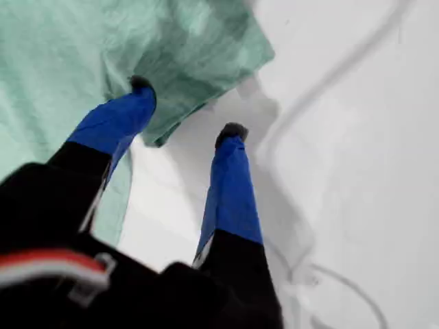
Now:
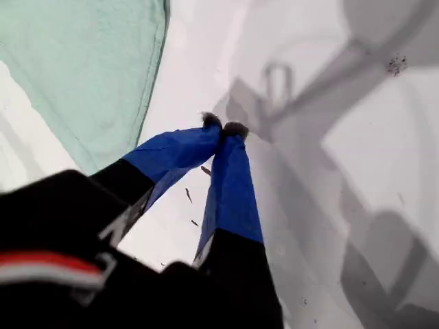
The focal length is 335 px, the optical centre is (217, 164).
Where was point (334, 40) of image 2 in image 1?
[273, 208]
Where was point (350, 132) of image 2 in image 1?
[289, 252]
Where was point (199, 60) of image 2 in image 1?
[177, 205]
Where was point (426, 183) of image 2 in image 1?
[331, 275]
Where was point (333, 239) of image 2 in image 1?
[286, 302]
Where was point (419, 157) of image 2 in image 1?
[326, 264]
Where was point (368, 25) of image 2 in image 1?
[291, 204]
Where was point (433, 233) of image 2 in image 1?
[337, 297]
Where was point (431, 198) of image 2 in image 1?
[334, 282]
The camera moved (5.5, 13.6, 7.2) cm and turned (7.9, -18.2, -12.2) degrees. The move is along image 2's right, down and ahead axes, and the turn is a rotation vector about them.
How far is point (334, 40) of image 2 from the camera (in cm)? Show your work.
Same point in image 1: (273, 208)
Lens distortion: small
Corrected for the turn = (273, 208) rotated by (-7.9, 18.2, 12.2) degrees = (378, 289)
Shift in y = 289 - 40 = 249 px
Pixels from centre = 289 - 164 = 125 px
Depth = (focal length * move down - pixels from centre * move ahead) / shift = (335 * 13.6 - 125 * 7.2) / 249 = (4556 - 900) / 249 = 3656 / 249 = 14.7 cm
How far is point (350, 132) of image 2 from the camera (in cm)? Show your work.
Same point in image 1: (289, 252)
Lens distortion: small
Corrected for the turn = (289, 252) rotated by (-7.9, 18.2, 12.2) degrees = (389, 347)
Shift in y = 347 - 132 = 215 px
Pixels from centre = 347 - 164 = 183 px
Depth = (focal length * move down - pixels from centre * move ahead) / shift = (335 * 13.6 - 183 * 7.2) / 215 = (4556 - 1317.6) / 215 = 3238.4 / 215 = 15.1 cm
